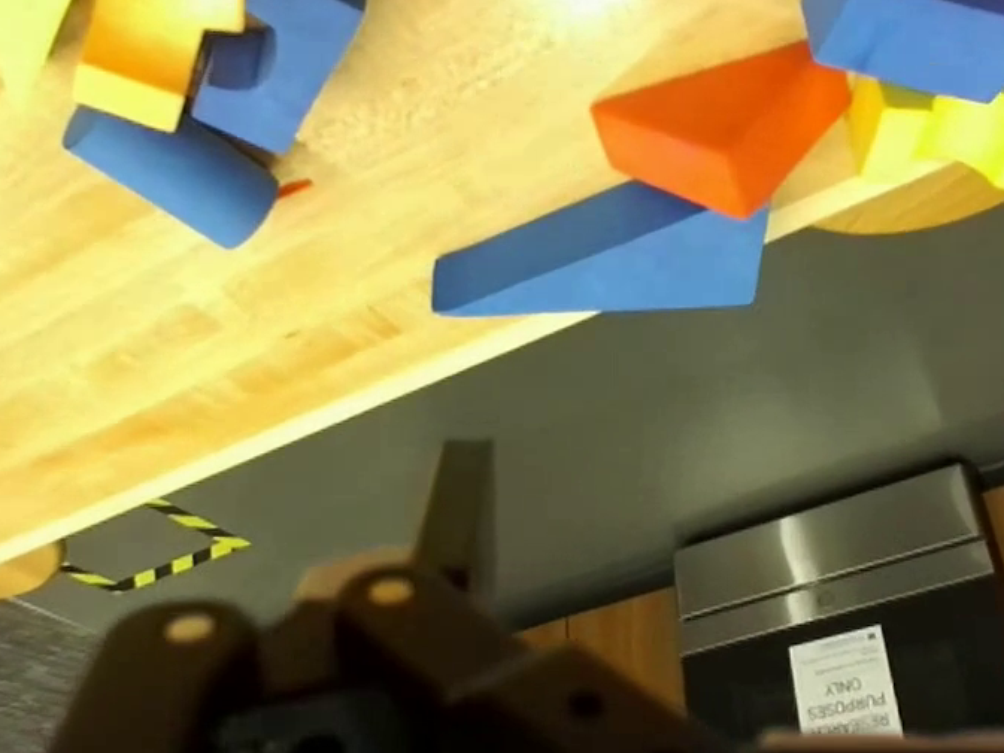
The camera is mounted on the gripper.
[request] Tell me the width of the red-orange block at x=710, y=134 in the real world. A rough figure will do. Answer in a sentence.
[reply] The breadth of the red-orange block at x=710, y=134 is about 0.06m.
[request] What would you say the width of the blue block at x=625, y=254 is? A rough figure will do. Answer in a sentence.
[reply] Width-wise, the blue block at x=625, y=254 comes in at 0.05m.
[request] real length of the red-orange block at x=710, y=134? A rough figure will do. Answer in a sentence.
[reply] Judging from the image, the red-orange block at x=710, y=134 is about 0.09m long.
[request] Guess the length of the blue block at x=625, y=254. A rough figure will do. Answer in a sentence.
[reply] The span of the blue block at x=625, y=254 along its longest direction is 0.14m.
